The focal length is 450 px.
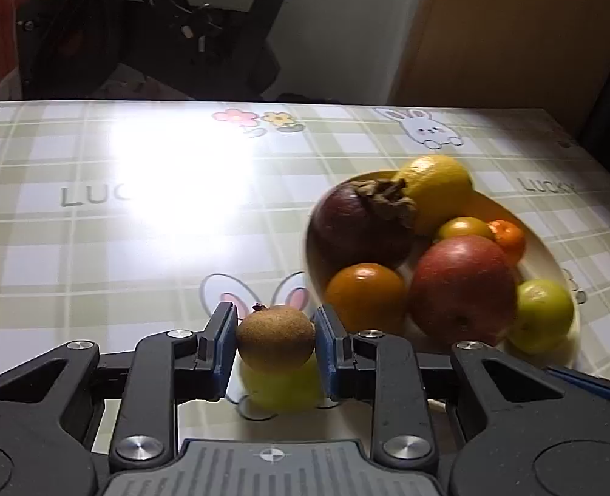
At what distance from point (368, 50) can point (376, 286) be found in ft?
3.984

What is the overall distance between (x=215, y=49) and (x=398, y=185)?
848 millimetres

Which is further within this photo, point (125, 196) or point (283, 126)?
point (283, 126)

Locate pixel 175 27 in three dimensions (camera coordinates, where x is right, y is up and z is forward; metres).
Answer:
(-0.235, 0.404, 0.742)

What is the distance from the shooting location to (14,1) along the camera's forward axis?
0.864 metres

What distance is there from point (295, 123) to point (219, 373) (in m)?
0.338

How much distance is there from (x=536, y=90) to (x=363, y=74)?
80.1cm

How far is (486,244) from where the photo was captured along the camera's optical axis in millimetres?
224

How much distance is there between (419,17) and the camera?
579mm

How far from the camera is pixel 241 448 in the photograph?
2.51 inches

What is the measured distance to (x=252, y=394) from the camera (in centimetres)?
20.5

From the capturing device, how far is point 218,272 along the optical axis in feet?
0.876

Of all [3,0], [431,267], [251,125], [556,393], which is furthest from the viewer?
[3,0]

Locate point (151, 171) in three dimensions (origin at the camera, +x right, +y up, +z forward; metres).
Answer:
(-0.112, 0.055, 0.317)

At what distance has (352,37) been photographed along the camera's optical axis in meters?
1.243

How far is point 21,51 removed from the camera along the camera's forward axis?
3.064ft

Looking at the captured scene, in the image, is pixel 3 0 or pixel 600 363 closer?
pixel 600 363
